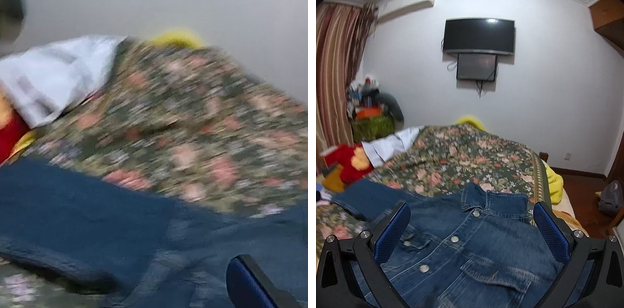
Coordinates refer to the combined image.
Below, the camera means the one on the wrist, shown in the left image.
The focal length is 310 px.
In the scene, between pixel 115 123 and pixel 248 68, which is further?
pixel 248 68

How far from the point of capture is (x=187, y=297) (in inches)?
12.12

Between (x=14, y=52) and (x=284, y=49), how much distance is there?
1505 mm

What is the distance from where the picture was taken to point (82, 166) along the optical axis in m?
0.44

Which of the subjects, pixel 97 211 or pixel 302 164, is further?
pixel 302 164

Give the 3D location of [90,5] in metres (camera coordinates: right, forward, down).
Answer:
(-0.304, 1.467, -0.774)

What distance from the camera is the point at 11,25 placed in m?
1.53

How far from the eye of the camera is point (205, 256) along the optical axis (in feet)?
1.17

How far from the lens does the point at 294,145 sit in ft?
1.94

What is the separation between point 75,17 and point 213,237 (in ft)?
4.83

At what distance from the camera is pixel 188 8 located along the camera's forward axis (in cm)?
144.6

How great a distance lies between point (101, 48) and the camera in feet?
2.63

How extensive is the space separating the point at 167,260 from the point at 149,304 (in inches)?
2.23

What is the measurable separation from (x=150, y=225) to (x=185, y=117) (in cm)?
30.8

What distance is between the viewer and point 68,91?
0.61 metres

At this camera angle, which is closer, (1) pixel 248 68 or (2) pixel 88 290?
(2) pixel 88 290

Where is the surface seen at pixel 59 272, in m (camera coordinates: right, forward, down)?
(-0.087, 0.270, 0.113)
